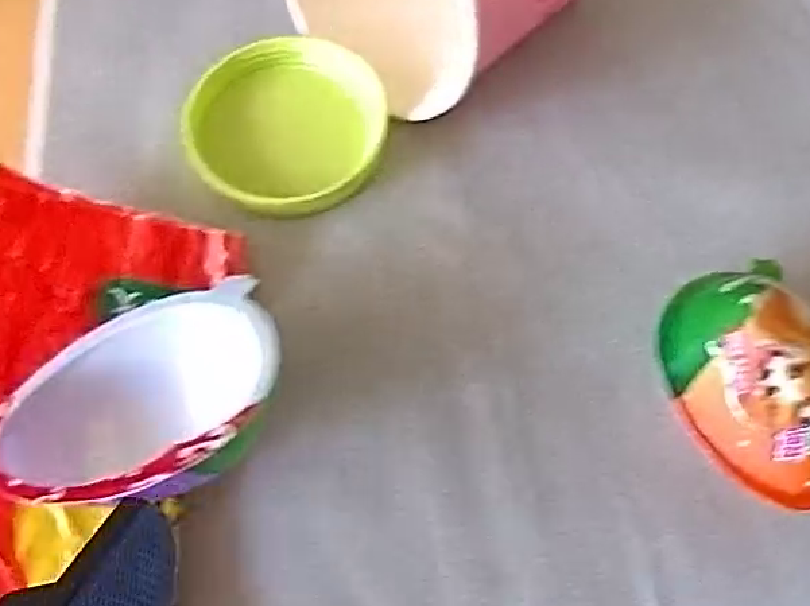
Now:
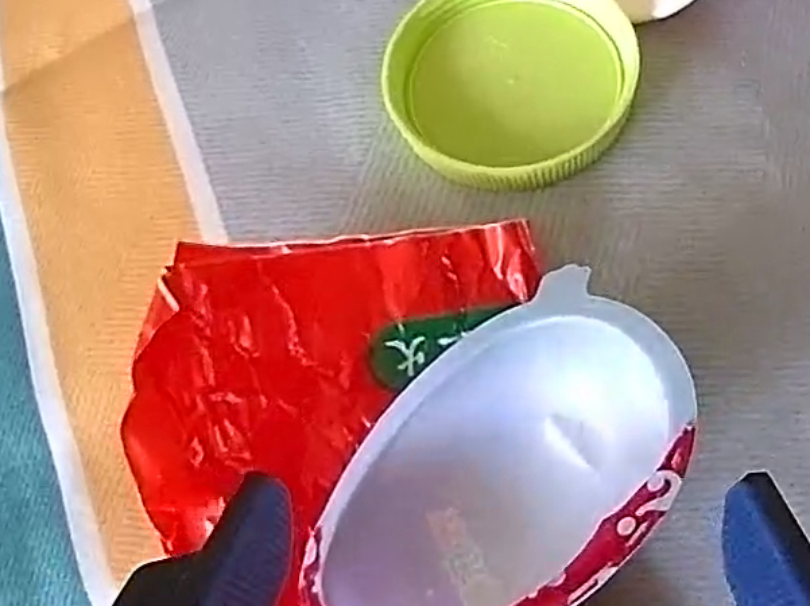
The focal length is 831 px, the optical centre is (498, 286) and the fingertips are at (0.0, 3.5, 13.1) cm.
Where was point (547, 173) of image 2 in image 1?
[275, 208]
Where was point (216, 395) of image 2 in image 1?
out of view
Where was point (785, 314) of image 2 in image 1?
[409, 372]
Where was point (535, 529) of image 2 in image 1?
[138, 442]
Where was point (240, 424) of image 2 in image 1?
out of view
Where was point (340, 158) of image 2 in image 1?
[139, 144]
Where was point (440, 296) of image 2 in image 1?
[158, 268]
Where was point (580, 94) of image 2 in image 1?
[325, 158]
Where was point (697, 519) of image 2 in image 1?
[288, 503]
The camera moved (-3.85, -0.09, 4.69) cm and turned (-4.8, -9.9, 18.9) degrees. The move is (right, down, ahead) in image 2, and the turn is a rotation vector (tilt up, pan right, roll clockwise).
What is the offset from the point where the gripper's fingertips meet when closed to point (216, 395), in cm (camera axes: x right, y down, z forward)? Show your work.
In image 1: out of view, so can't triangulate
Depth ≈ 14.0 cm
Right of the camera ≈ -5.0 cm
Down from the camera ≈ 1.9 cm
From the fingertips = (right, down, depth) - fingertips = (-5.0, 1.9, 14.0) - (0.0, 3.5, 13.1) = (-5.0, -1.6, 0.9) cm
Would the fingertips close on that exact spot? maybe
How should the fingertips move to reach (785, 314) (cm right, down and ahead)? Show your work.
In image 1: (409, 372)
Lens distortion: small
Corrected for the turn = (409, 372) rotated by (4.8, 9.9, -18.9) degrees = (572, 304)
Disparity in x = 572 - 785 = -213 px
Pixels from centre = 572 - 498 = 74 px
Depth = (focal length * move right - pixels from centre * move ahead) / disparity = (831 * (-3.85) - 74 * 4.69) / (-213) = (-3199.35 - 347.06) / (-213) = -3546.41 / (-213) = 16.6 cm
Right of the camera ≈ 6.0 cm
Down from the camera ≈ 0.6 cm
From the fingertips = (right, down, depth) - fingertips = (6.0, 0.6, 16.6) - (0.0, 3.5, 13.1) = (6.0, -2.9, 3.5) cm
Would the fingertips close on that exact spot? no
